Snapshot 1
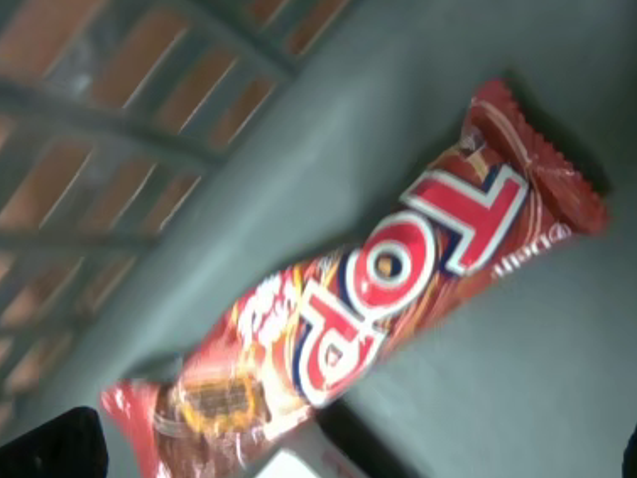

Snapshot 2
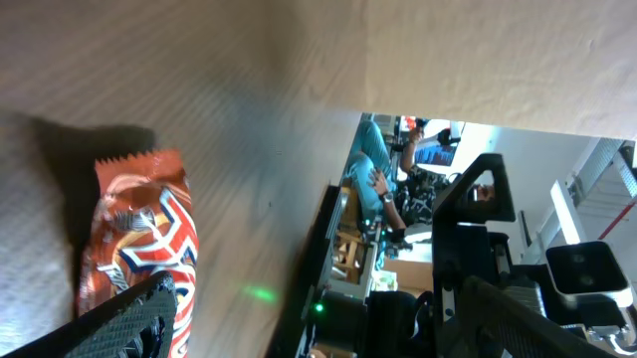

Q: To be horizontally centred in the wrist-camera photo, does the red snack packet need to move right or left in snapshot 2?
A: right
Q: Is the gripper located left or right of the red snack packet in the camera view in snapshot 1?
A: left
